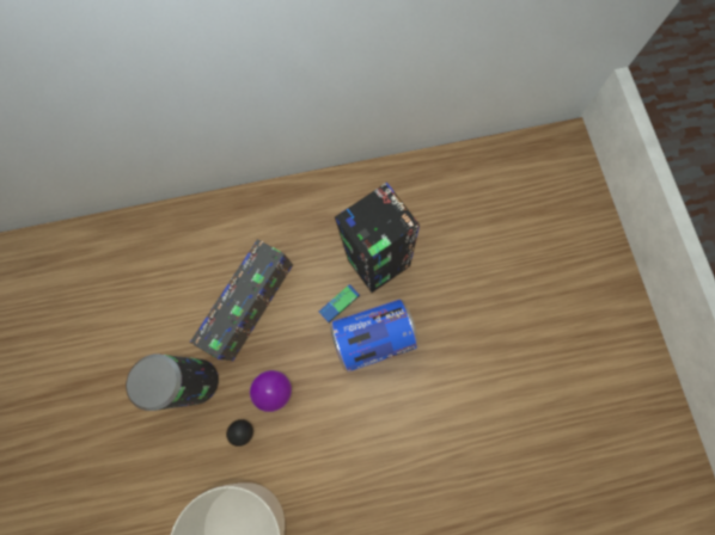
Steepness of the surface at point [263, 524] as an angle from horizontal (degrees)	0
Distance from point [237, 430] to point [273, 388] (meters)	0.08
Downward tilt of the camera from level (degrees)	74
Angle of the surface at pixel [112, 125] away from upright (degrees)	0
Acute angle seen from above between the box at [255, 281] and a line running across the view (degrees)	60
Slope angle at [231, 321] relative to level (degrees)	1
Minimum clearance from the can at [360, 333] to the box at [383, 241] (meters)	0.03
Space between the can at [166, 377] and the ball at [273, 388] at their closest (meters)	0.06
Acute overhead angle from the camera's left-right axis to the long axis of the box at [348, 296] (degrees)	41
